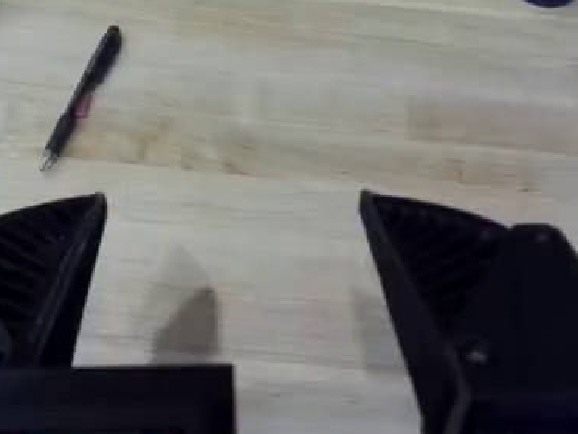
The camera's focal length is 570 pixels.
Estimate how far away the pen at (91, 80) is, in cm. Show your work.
Real size ≈ 13.8 cm
Endpoints: (43, 171), (118, 30)
Size in the image = √((118 − 43)² + (171 − 30)²) = 160 px
Depth = focal length × real size / size in the image = 570 × 13.8 / 160 = 49.2 cm
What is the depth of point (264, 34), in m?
0.506
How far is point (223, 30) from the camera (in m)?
0.507
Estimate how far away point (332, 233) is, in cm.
43.3
